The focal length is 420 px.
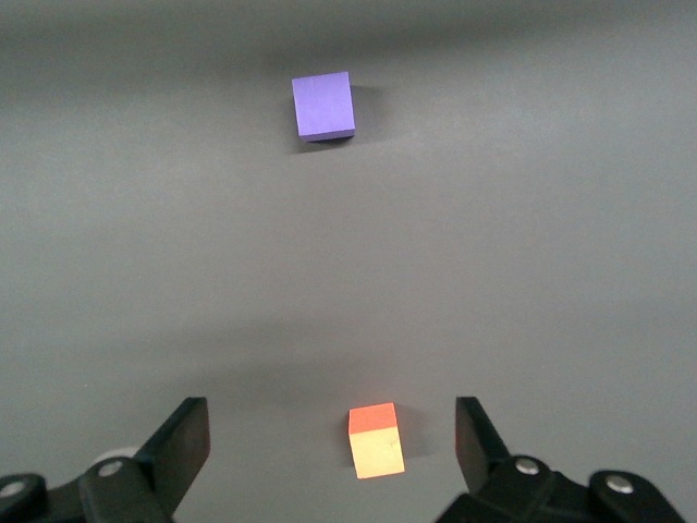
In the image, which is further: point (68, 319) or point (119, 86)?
point (68, 319)

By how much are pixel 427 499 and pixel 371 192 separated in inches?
17.28

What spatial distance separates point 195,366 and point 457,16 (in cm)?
55.0

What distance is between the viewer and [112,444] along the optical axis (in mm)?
586

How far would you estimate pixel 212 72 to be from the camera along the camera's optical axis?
1.653 ft

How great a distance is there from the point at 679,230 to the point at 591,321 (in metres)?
0.16

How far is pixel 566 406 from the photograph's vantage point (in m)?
0.57

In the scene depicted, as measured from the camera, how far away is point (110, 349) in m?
0.56

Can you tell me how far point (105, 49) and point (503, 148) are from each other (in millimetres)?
496

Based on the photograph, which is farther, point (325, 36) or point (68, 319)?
point (68, 319)

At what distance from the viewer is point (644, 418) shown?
57.2cm

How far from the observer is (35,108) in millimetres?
512

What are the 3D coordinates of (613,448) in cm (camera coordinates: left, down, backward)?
(-36.5, 25.7, -58.0)

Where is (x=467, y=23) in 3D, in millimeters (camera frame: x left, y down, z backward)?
(-137, -282, -492)

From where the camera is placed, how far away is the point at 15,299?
0.55 m

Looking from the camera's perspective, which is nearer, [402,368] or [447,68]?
[447,68]

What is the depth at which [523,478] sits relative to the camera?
99 mm

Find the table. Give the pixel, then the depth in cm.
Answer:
(524, 217), 52.9 cm
